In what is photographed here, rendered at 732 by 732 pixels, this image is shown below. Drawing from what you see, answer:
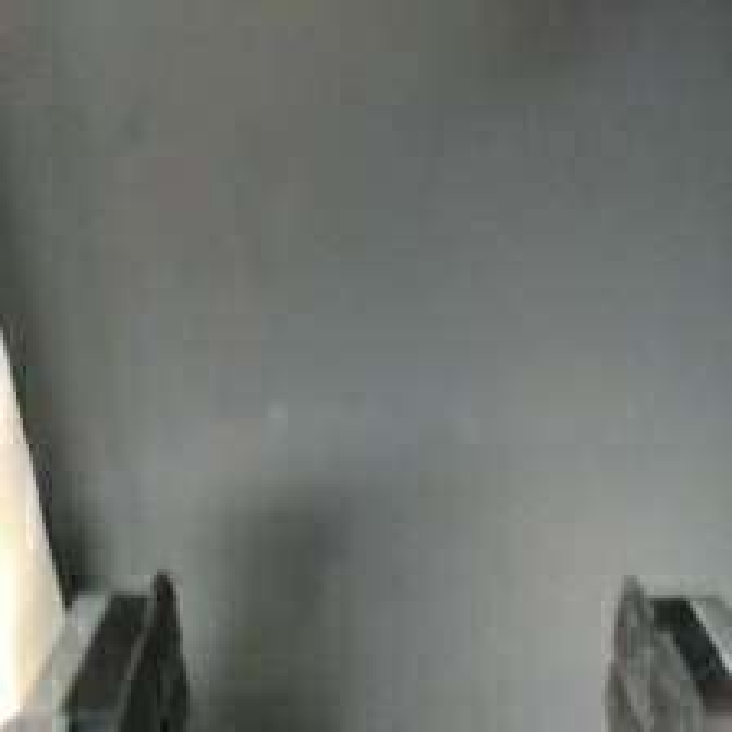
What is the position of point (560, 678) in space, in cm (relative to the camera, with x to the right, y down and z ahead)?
(6.2, 5.8, 16.9)

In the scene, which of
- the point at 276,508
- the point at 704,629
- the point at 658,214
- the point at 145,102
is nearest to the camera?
the point at 704,629

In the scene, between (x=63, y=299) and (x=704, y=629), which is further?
(x=63, y=299)

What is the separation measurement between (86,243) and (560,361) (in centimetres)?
15.3

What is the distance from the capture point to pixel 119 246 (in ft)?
0.562

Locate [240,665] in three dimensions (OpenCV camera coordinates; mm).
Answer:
(-50, 65, 197)

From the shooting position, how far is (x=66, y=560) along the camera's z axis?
0.205 m

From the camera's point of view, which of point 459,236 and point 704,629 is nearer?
point 704,629

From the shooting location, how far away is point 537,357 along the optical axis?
0.150m

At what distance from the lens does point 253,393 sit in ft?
0.565

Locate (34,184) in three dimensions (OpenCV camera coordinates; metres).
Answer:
(-0.113, -0.033, 0.173)

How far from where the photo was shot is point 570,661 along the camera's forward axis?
16.7 cm

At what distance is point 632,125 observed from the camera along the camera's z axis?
0.438 ft

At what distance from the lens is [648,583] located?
0.156m

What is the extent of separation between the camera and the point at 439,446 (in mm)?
162

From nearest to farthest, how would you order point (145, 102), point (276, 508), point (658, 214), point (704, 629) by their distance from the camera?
1. point (704, 629)
2. point (658, 214)
3. point (145, 102)
4. point (276, 508)

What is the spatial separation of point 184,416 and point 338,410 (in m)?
0.056

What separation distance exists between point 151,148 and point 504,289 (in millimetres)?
111

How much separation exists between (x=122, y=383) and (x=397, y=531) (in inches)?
3.95

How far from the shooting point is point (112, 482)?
0.629 ft

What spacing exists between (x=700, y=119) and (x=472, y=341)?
6.6 cm

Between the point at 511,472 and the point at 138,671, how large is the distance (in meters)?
0.116

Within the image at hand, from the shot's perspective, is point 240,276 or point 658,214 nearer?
point 658,214
